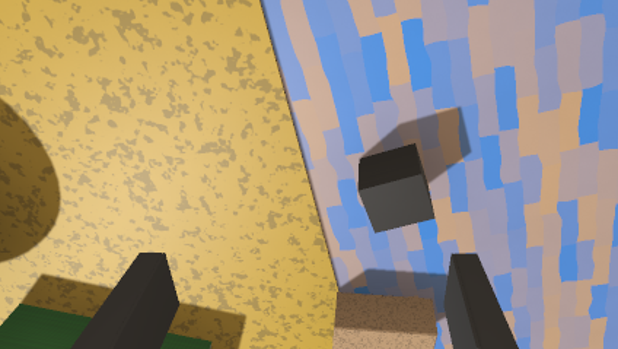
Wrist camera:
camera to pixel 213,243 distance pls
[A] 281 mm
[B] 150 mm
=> A
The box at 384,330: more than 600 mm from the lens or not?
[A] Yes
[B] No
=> B
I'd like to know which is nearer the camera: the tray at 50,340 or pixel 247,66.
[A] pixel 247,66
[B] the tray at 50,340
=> A
